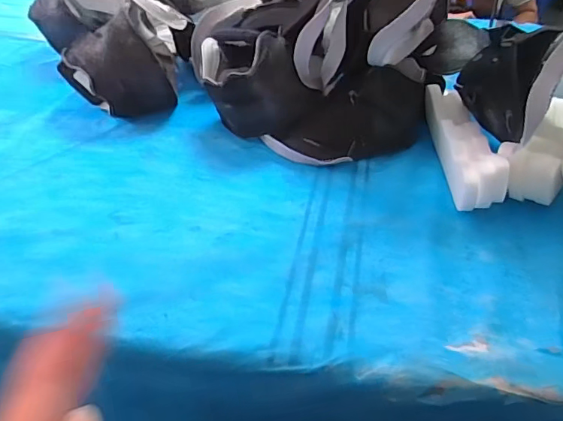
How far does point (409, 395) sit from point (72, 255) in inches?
16.62

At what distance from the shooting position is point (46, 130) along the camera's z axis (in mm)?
836

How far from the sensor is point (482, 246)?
1.972ft

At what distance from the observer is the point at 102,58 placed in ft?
2.578

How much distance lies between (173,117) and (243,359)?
497mm

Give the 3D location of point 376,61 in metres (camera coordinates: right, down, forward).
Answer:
(0.140, -0.217, 0.677)

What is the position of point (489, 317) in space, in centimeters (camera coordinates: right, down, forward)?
(23.3, 12.1, 51.5)

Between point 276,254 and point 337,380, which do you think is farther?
point 276,254

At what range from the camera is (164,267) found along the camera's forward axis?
600 millimetres

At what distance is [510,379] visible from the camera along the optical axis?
18.11 inches

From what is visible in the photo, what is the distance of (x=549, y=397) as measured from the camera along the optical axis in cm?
44.9

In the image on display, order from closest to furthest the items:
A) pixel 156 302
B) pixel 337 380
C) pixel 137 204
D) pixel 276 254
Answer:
1. pixel 337 380
2. pixel 156 302
3. pixel 276 254
4. pixel 137 204

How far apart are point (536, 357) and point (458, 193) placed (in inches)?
9.53

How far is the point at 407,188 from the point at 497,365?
0.997 feet

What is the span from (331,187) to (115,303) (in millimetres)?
323

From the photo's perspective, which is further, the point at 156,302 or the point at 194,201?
the point at 194,201

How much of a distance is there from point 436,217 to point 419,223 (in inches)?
1.07

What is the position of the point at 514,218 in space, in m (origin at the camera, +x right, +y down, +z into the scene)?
(0.329, 0.012, 0.640)

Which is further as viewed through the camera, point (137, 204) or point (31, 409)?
point (137, 204)

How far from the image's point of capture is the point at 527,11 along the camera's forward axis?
1431 millimetres

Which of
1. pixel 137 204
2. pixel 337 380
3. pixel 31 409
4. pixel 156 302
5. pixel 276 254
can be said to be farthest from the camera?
pixel 137 204

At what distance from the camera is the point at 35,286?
1.925 feet

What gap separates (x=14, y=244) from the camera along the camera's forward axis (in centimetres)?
63.2
